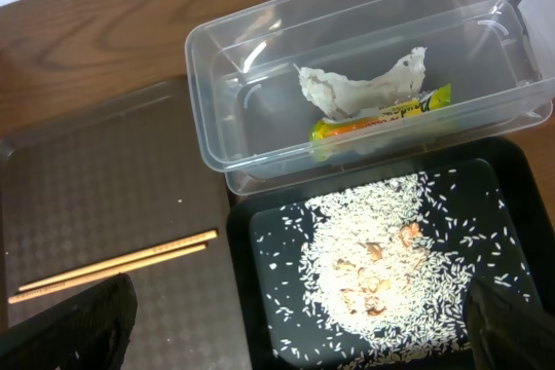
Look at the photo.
The TCP reaches the crumpled white tissue after a tool-frame translation of 2.5in right, 0.9in up and 10.7in forward.
I need to move sideways to line up with the flat black rectangular tray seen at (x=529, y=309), and the move is 2.0in right.
From where the picture was taken, the flat black rectangular tray is about 2.8in away.
